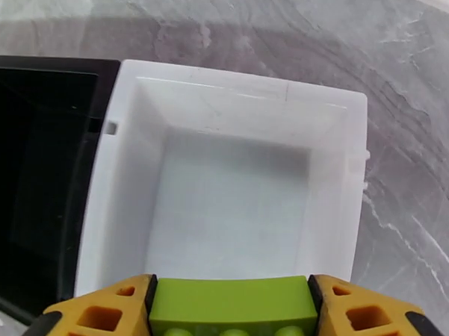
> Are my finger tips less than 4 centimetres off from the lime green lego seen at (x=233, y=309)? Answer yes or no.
yes
